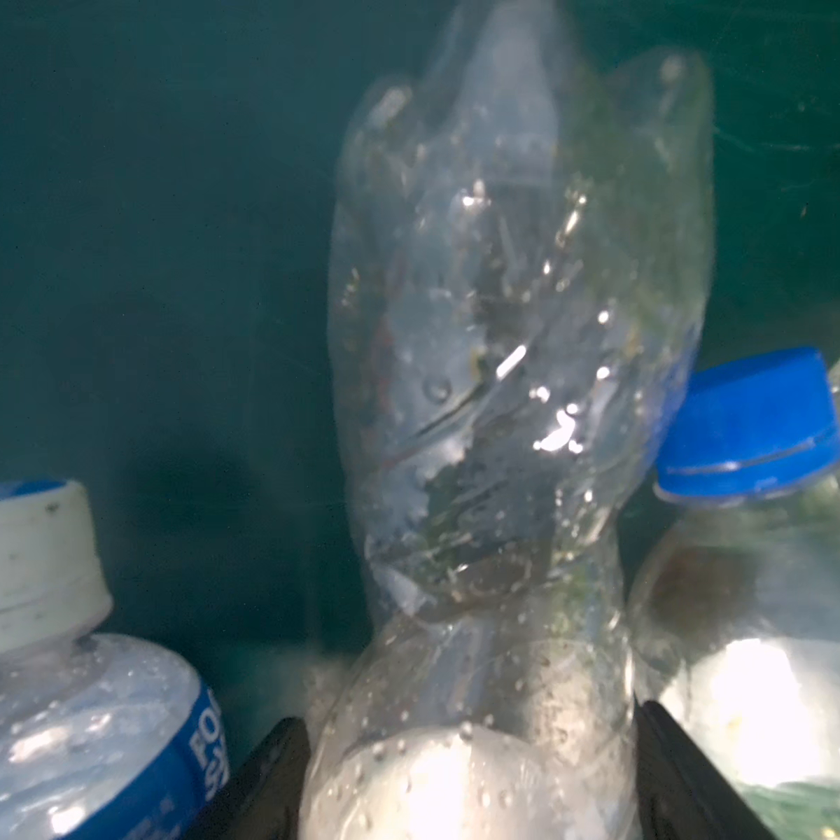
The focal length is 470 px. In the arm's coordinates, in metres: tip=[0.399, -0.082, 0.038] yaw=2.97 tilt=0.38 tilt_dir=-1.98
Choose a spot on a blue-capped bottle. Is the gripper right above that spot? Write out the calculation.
Blue-capped bottle: pixel (830, 666)
Spot straight below the gripper: (451, 655)
Gap right in the picture ≈ 0.062 m
Gap up in the picture ≈ 0.018 m (as if seen from straight overhead; perspective puts the point's pixel below the landing spot)
Picture right, in the arm's axes = (cos(yaw), sin(yaw)) = (cos(2.97), sin(2.97)) = (-0.985, 0.171)
Picture up, in the arm's axes = (-sin(yaw), cos(yaw)) = (-0.171, -0.985)
Move = gap right × picture right + gap up × picture up = 0.062 × (-0.985, 0.171) + 0.018 × (-0.171, -0.985) = (-0.064, -0.007) m
Goal = tip + move = (0.399, -0.082) + (-0.064, -0.007) = (0.335, -0.089) m
Distance to move = √((-0.064)² + (-0.007)²) = 0.064 m
Lined up (within 0.02 m)? 0.064 ≥ 0.02, so no
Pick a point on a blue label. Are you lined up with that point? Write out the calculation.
Blue label: pixel (153, 809)
Spot straight below the gripper: (451, 655)
Gap right in the picture ≈ -0.052 m
Gap up in the picture ≈ -0.002 m
Picture right, in the arm's axes = (cos(yaw), sin(yaw)) = (cos(2.97), sin(2.97)) = (-0.985, 0.171)
Picture up, in the arm's axes = (-sin(yaw), cos(yaw)) = (-0.171, -0.985)
Move = gap right × picture right + gap up × picture up = -0.052 × (-0.985, 0.171) + (-0.002) × (-0.171, -0.985) = (0.052, -0.007) m
Goal = tip + move = (0.399, -0.082) + (0.052, -0.007) = (0.451, -0.089) m
Distance to move = √(0.052² + (-0.007)²) = 0.052 m
Lined up (within 0.02 m)? 0.052 ≥ 0.02, so no
